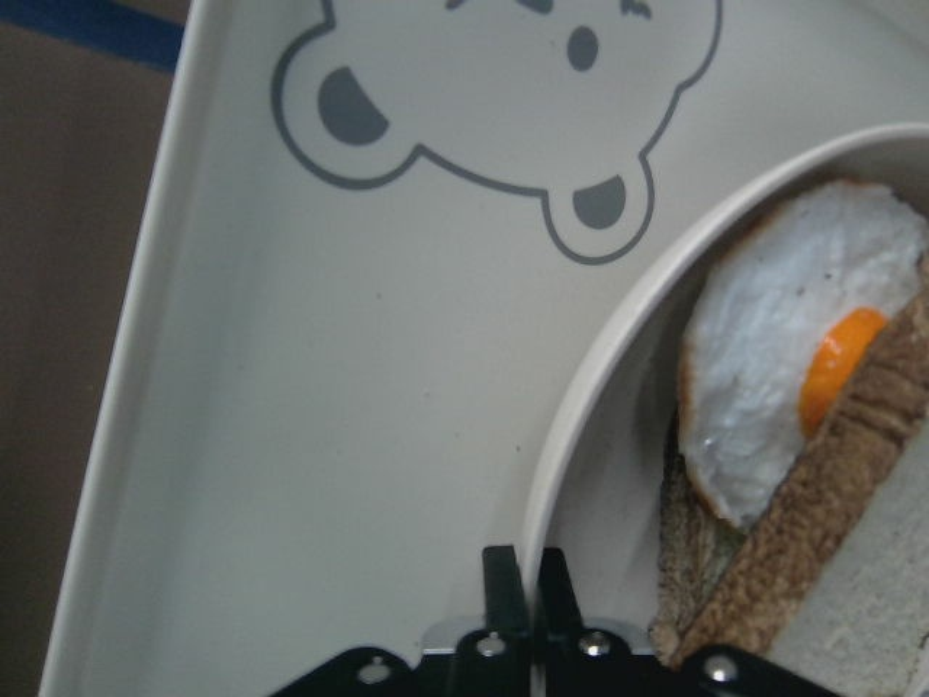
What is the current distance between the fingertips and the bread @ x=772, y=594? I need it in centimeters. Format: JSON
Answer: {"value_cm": 5.6}
